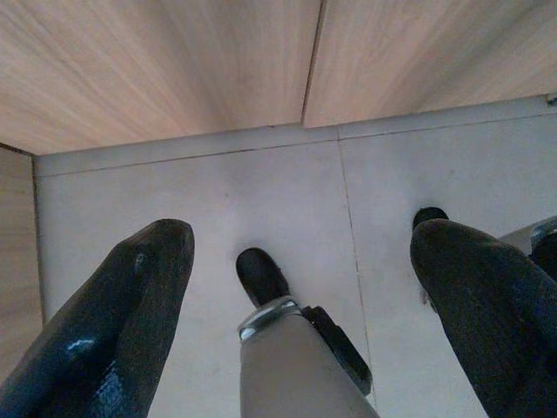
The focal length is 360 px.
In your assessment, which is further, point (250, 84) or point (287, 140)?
point (287, 140)

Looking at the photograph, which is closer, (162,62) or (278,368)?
(278,368)

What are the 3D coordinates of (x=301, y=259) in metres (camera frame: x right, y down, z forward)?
(0.038, 0.098, 0.658)

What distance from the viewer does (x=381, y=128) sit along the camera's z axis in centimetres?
67.7

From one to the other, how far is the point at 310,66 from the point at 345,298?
16.18 inches

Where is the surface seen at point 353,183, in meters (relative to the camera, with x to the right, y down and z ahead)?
(0.136, -0.044, 0.669)

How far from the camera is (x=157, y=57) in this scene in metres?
0.375

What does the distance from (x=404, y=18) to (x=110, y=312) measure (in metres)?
0.380

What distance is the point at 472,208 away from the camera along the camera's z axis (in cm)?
66.9

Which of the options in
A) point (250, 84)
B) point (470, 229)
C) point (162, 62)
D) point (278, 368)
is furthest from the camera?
point (250, 84)

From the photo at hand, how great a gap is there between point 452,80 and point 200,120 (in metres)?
0.382

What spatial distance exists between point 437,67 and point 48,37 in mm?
439

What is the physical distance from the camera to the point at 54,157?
66.2cm

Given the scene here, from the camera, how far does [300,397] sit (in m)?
0.183

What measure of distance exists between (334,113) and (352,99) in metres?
0.055

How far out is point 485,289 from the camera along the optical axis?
7.0cm

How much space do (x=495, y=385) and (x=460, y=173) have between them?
681mm

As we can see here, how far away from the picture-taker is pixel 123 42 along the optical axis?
0.340 metres

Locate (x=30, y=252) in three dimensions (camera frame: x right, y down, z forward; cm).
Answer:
(-43.1, 7.9, 60.9)

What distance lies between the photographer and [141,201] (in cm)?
65.7

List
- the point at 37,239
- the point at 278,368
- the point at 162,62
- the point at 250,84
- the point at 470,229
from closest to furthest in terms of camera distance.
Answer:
the point at 470,229 → the point at 278,368 → the point at 162,62 → the point at 250,84 → the point at 37,239

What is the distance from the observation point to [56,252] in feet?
2.134
